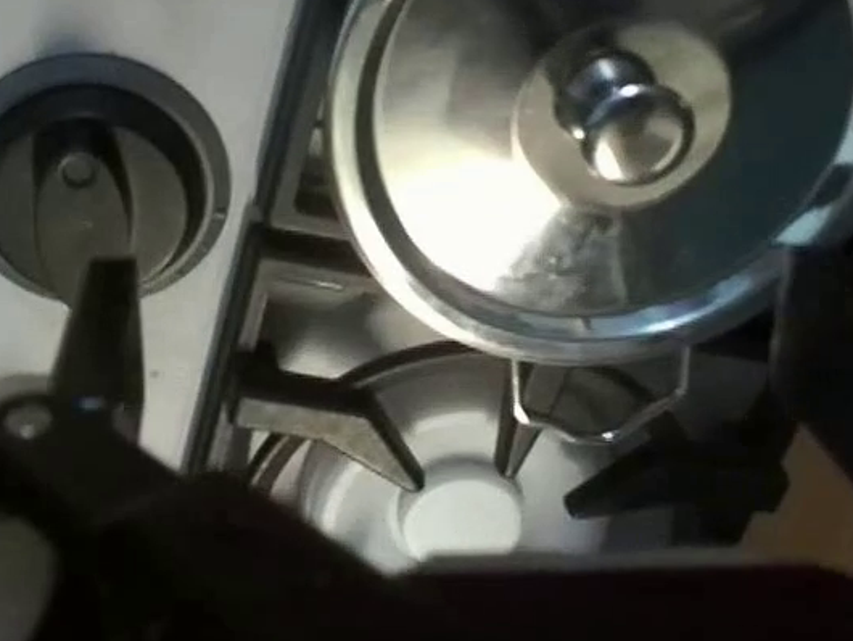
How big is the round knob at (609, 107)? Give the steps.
Physical span: about 2.2 cm
Opposite edges: (575, 73), (672, 170)
Span in pixels = sqrt((672 - 575)^2 + (170 - 73)^2) = 137 px
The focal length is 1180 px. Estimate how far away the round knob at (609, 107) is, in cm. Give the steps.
Distance from the camera = focal length * physical span / span in pixels = 1180 * 2.2 / 137 = 18.9 cm
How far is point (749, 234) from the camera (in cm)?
21.6
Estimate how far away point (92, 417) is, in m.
0.12
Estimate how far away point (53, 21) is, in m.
0.24
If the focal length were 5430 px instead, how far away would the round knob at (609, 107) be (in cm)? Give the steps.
Distance from the camera = focal length * physical span / span in pixels = 5430 * 2.2 / 137 = 87.2 cm
